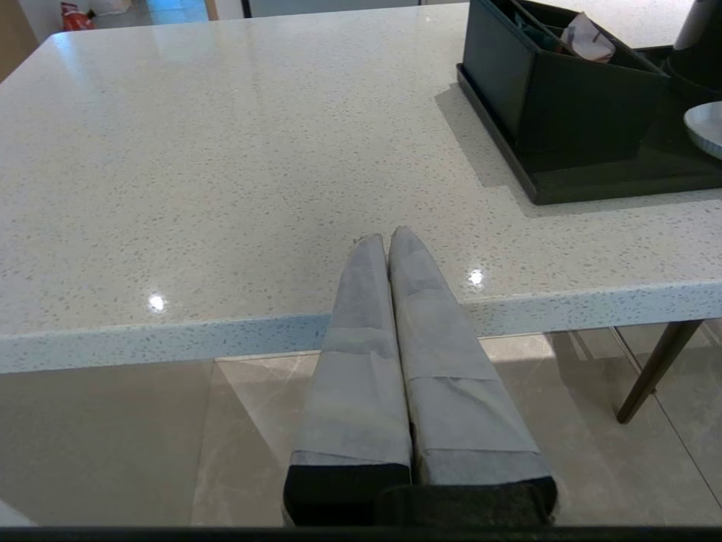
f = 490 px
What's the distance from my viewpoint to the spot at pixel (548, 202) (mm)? Along the camera's viewing axis, the spot at pixel (548, 202) is 295 millimeters out.
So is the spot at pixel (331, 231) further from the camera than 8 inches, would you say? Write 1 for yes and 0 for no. 1
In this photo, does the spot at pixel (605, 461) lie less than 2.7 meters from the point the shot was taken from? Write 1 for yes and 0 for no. 1
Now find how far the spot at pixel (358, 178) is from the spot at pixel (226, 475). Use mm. The spot at pixel (226, 475) and the spot at pixel (358, 178) sit about 937 millimeters from each other.
